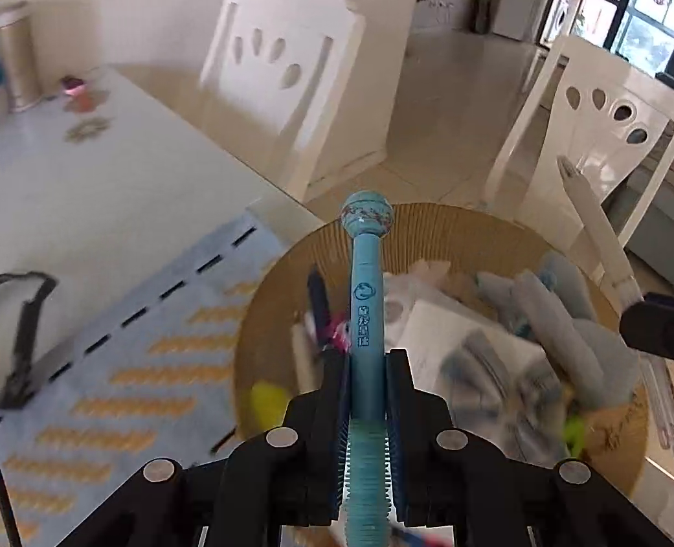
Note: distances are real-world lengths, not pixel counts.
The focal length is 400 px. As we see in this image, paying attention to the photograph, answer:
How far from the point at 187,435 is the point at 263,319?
0.099 m

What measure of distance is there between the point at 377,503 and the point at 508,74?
4071mm

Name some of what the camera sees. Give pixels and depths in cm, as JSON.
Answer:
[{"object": "blue pen", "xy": [367, 309], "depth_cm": 13.0}]

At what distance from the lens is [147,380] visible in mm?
257

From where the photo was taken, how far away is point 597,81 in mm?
672

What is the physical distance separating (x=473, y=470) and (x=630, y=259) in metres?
2.023

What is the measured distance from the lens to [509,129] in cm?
235.7

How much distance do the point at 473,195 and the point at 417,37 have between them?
2639 millimetres

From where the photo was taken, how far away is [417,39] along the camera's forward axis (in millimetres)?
3432

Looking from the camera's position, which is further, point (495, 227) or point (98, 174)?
point (98, 174)

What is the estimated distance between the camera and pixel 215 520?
2.17 inches

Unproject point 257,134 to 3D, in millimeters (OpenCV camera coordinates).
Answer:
(-134, -228, 625)

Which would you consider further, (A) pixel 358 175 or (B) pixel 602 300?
(A) pixel 358 175

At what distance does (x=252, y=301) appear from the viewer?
0.225 meters

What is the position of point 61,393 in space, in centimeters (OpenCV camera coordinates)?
(-20.7, 9.0, 23.6)

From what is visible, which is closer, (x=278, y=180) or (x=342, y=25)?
(x=342, y=25)

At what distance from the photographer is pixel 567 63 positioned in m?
0.702

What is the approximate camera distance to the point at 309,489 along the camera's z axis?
6.9 cm
